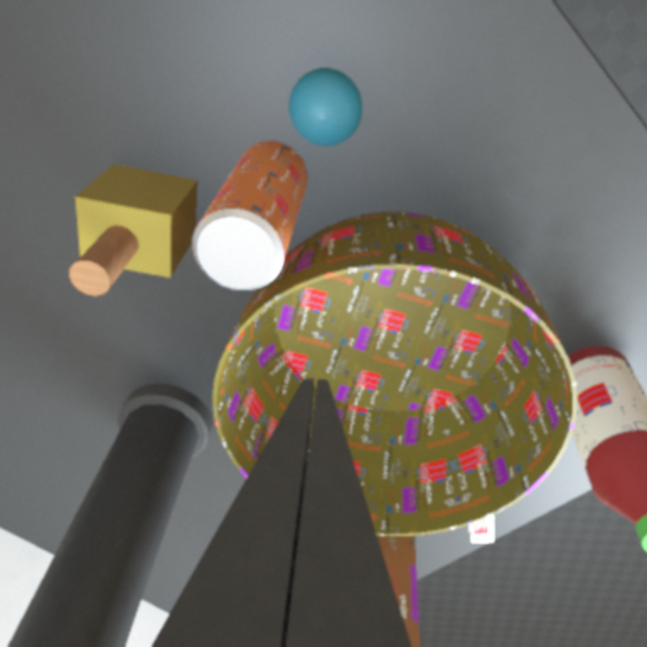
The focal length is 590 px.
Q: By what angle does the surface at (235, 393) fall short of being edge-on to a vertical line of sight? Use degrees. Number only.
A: 4
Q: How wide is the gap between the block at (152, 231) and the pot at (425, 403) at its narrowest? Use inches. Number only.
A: 2.3
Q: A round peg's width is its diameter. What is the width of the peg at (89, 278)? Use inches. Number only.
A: 1.0
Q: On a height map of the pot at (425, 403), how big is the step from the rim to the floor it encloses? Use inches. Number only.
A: 5.0
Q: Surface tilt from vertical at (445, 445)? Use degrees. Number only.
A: 12
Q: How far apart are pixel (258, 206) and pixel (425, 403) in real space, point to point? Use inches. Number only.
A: 11.8
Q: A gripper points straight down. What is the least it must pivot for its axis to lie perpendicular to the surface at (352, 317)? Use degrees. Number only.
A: 0
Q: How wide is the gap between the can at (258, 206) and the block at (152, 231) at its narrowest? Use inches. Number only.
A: 1.3
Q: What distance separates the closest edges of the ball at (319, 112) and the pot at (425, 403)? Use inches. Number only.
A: 2.1
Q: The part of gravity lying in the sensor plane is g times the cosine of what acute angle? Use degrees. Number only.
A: 55
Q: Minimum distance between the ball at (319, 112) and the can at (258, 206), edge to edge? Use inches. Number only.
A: 0.8
